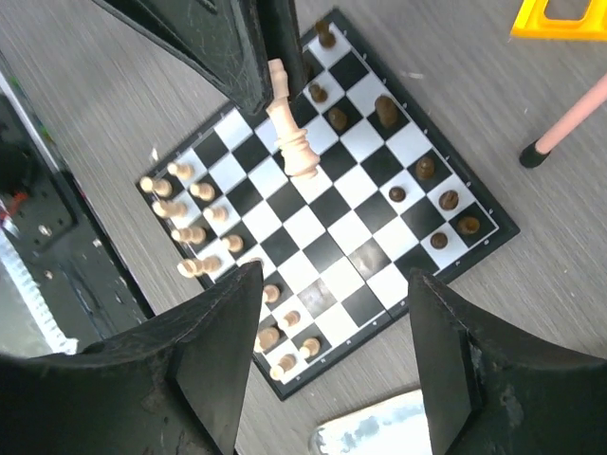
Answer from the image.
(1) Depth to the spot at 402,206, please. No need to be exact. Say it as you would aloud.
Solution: thirty-eight centimetres
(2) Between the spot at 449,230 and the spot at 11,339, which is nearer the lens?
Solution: the spot at 449,230
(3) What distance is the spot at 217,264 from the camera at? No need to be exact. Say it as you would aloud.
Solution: forty-three centimetres
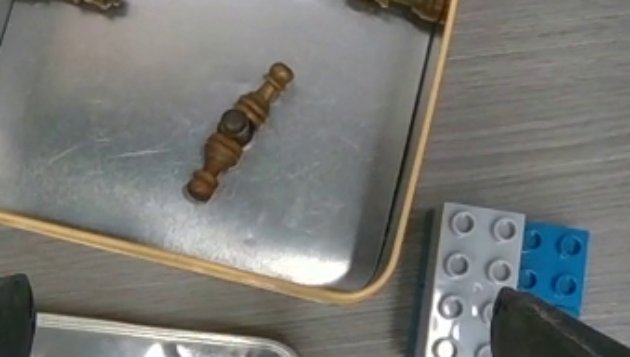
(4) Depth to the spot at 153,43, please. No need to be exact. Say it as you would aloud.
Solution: thirty-five centimetres
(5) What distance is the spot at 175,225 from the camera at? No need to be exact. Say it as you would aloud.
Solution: thirty-four centimetres
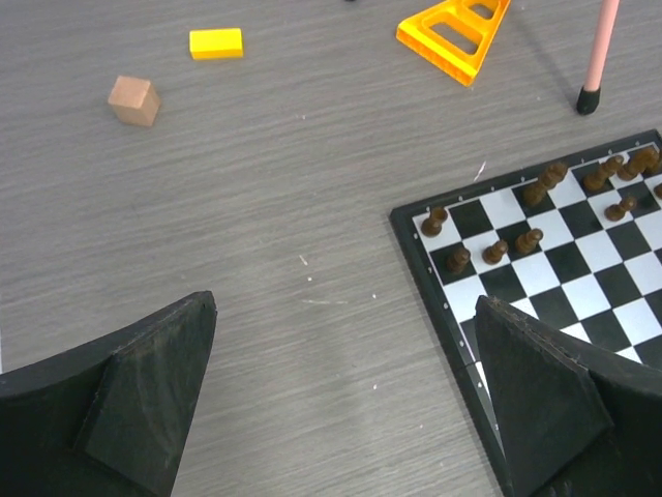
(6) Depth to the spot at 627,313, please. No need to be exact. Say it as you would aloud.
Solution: thirty-five centimetres
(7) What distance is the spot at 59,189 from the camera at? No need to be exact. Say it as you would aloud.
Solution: forty centimetres
